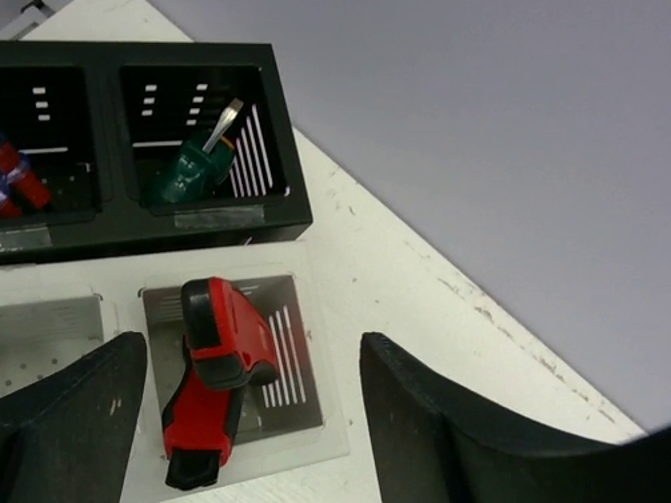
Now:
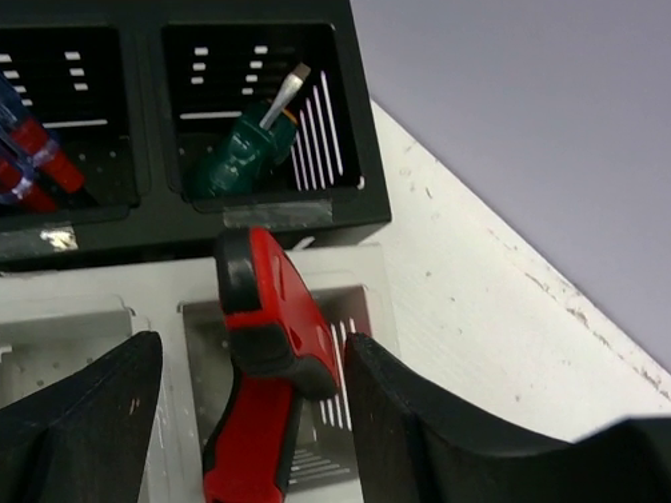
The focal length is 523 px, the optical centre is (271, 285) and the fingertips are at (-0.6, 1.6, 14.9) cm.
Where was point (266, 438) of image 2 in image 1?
[214, 397]
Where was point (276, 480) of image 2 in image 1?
[225, 430]
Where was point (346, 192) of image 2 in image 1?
[275, 199]
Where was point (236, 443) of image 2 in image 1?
[190, 404]
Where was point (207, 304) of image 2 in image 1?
[163, 290]
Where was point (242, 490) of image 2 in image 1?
[196, 438]
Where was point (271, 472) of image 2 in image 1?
[220, 424]
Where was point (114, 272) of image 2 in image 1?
[83, 265]
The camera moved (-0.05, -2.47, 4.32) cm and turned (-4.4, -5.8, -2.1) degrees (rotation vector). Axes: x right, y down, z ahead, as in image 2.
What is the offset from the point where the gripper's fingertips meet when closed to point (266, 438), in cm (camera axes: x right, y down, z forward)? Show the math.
In image 1: (214, 397)
Lens distortion: small
Corrected for the turn = (214, 397) rotated by (4.4, 5.8, 2.1) degrees = (264, 354)
Parallax in y = 354 - 438 = -84 px
Pixels from centre = 354 - 285 = 69 px
Depth = (focal length * move down - pixels from centre * move ahead) / parallax = (523 * (-2.47) - 69 * 4.32) / (-84) = (-1291.81 - 298.08) / (-84) = -1589.89 / (-84) = 18.9 cm
Right of the camera = (x - centre x) * depth / focal length = (266 - 271) * 18.9 / 523 = -0.2 cm
Down from the camera = (y - centre y) * depth / focal length = (438 - 285) * 18.9 / 523 = 5.5 cm
From the fingertips = (right, down, depth) - fingertips = (-0.2, 5.5, 18.9) - (-0.6, 1.6, 14.9) = (0.4, 3.9, 4.0) cm
Would closing now pinch that exact spot? no
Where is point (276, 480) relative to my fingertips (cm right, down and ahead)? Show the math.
In image 1: (225, 430)
Lens distortion: small
Corrected for the turn = (225, 430) rotated by (4.4, 5.8, 2.1) degrees = (274, 386)
Parallax in y = 386 - 480 = -94 px
Pixels from centre = 386 - 285 = 101 px
Depth = (focal length * move down - pixels from centre * move ahead) / parallax = (523 * (-2.47) - 101 * 4.32) / (-94) = (-1291.81 - 436.32) / (-94) = -1728.13 / (-94) = 18.4 cm
Right of the camera = (x - centre x) * depth / focal length = (276 - 271) * 18.4 / 523 = 0.2 cm
Down from the camera = (y - centre y) * depth / focal length = (480 - 285) * 18.4 / 523 = 6.9 cm
From the fingertips = (right, down, depth) - fingertips = (0.2, 6.9, 18.4) - (-0.6, 1.6, 14.9) = (0.8, 5.3, 3.5) cm
Would closing now pinch that exact spot? no
